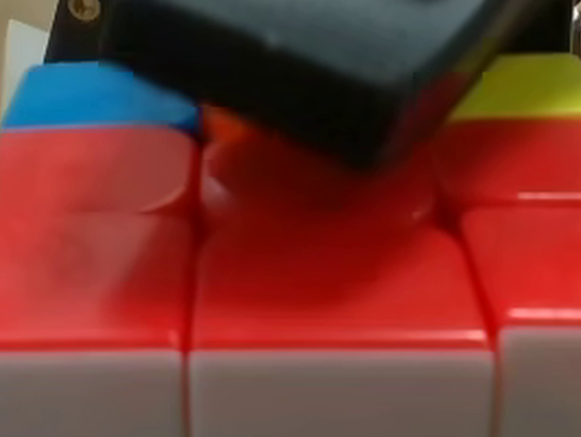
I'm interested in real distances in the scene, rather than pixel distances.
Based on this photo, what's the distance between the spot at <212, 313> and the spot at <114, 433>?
9 mm

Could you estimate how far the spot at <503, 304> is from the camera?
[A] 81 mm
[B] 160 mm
A

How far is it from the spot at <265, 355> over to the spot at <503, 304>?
15 mm

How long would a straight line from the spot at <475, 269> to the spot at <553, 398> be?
10 mm

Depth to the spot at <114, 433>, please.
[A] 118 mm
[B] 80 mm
B

